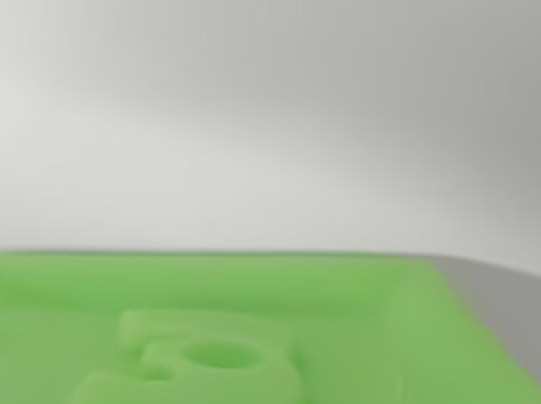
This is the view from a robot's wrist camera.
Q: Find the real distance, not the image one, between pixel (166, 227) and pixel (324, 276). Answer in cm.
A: 1.8 cm.
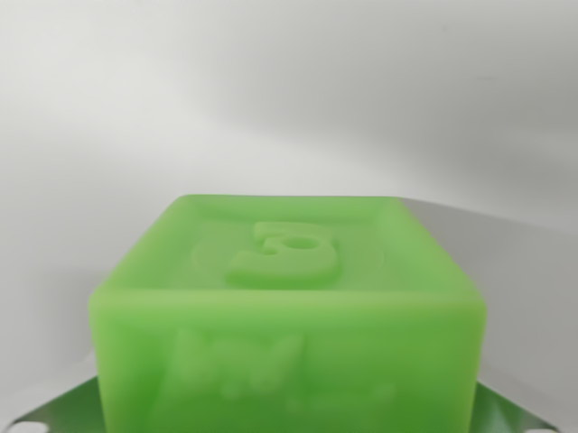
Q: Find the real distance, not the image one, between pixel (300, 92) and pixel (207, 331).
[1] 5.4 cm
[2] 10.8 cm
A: 1
